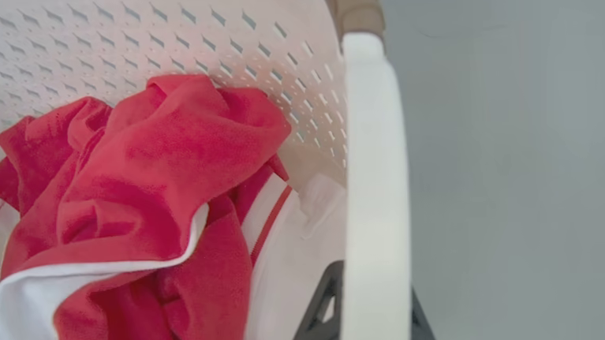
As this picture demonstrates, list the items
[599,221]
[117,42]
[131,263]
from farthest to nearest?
1. [599,221]
2. [117,42]
3. [131,263]

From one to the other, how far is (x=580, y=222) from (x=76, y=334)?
31.4 centimetres

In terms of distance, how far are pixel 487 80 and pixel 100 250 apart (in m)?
0.291

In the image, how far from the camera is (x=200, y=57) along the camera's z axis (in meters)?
0.171

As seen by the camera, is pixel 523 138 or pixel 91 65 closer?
pixel 91 65

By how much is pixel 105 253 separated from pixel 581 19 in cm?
35.2

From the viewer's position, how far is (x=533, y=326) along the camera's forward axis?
0.875 ft

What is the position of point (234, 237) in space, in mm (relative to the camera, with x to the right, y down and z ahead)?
(-25, 26, 149)

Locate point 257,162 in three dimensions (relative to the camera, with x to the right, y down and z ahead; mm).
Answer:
(-16, -2, 150)

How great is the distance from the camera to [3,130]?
23.1 cm

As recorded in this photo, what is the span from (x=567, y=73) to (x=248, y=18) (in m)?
0.264

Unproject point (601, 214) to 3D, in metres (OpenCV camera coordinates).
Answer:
(0.225, 0.032, 0.263)

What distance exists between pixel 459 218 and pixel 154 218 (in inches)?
9.37

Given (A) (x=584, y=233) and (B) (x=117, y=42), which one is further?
(A) (x=584, y=233)

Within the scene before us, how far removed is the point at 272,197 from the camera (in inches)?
6.60

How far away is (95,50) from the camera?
0.613ft

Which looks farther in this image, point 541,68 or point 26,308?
point 541,68

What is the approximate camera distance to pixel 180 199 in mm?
130

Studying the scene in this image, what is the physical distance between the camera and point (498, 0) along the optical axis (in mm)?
307

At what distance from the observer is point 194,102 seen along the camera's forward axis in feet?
0.494

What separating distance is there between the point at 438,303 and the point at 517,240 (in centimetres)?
7.8

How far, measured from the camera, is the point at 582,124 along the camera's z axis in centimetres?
27.5

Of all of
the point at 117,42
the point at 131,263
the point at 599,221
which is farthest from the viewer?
the point at 599,221
